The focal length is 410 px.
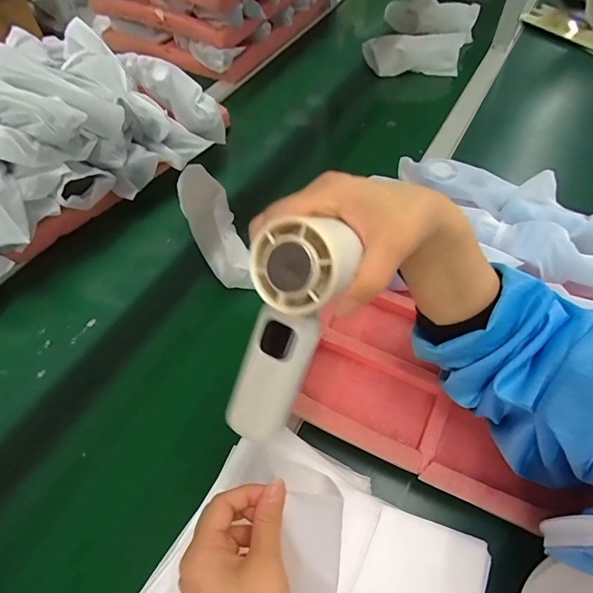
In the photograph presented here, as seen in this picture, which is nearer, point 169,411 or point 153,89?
point 169,411

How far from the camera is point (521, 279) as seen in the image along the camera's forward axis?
1.034 ft

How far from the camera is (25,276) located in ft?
1.912

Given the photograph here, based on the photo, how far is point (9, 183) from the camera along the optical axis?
1.717 ft

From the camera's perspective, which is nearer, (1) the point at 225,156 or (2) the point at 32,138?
(2) the point at 32,138

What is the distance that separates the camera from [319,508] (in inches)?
11.11

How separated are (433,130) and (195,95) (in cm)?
57.4

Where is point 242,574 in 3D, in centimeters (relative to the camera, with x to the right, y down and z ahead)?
(-3.3, 16.8, 23.3)

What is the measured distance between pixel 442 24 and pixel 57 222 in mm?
899

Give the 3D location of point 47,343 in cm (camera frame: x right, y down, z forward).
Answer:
(-29.9, 5.9, 49.5)

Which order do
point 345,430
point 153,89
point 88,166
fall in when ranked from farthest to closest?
point 153,89
point 88,166
point 345,430

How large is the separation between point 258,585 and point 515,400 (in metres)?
0.227

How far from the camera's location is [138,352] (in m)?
0.551

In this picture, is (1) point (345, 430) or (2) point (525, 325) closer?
(2) point (525, 325)

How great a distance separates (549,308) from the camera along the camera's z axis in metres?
0.318

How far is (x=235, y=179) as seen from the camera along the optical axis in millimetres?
1112

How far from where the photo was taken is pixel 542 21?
0.985 meters

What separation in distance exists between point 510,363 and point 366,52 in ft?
2.519

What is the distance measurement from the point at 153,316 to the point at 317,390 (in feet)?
0.871

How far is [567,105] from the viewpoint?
37.27 inches

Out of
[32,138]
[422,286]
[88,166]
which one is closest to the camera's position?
[422,286]

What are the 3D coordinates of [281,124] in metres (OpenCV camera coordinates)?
(-0.034, -0.423, 1.045)

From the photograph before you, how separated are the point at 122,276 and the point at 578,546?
0.688m
